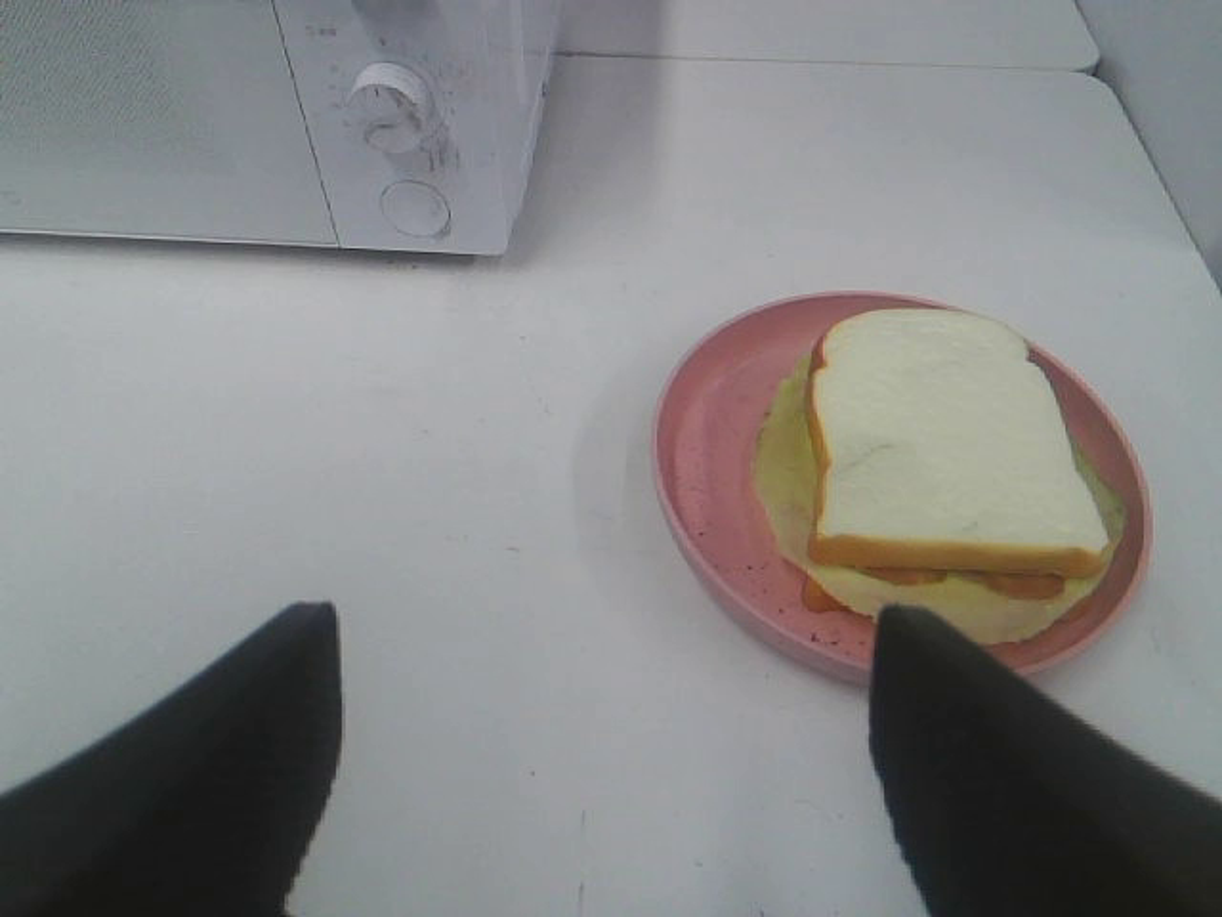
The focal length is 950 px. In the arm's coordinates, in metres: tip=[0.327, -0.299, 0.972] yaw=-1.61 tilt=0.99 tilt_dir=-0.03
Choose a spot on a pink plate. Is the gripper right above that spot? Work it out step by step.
Pink plate: pixel (707, 411)
Going straight down, the gripper lands: below the image
Error right in the image ≈ 0.052 m
Error up in the image ≈ 0.227 m
Image right, in the arm's axes = (cos(yaw), sin(yaw)) = (cos(-1.61), sin(-1.61)) = (-0.039, -0.999)
Image up, in the arm's axes = (-sin(yaw), cos(yaw)) = (0.999, -0.039)
Move = error right · image right + error up · image up = 0.052 · (-0.039, -0.999) + 0.227 · (0.999, -0.039) = (0.225, -0.061) m
New position = tip + move = (0.327, -0.299) + (0.225, -0.061) = (0.552, -0.360) m
Length of the move = √(0.225² + (-0.061)²) = 0.233 m
Lined up (within 0.02 m)? 0.233 ≥ 0.02, so no
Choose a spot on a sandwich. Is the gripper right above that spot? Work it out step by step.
Sandwich: pixel (948, 459)
Going straight down, the gripper lands: below the image
Error right in the image ≈ 0.141 m
Error up in the image ≈ 0.168 m
Image right, in the arm's axes = (cos(yaw), sin(yaw)) = (cos(-1.61), sin(-1.61)) = (-0.039, -0.999)
Image up, in the arm's axes = (-sin(yaw), cos(yaw)) = (0.999, -0.039)
Move = error right · image right + error up · image up = 0.141 · (-0.039, -0.999) + 0.168 · (0.999, -0.039) = (0.162, -0.147) m
New position = tip + move = (0.327, -0.299) + (0.162, -0.147) = (0.489, -0.446) m
Length of the move = √(0.162² + (-0.147)²) = 0.219 m
Lined up (within 0.02 m)? 0.219 ≥ 0.02, so no
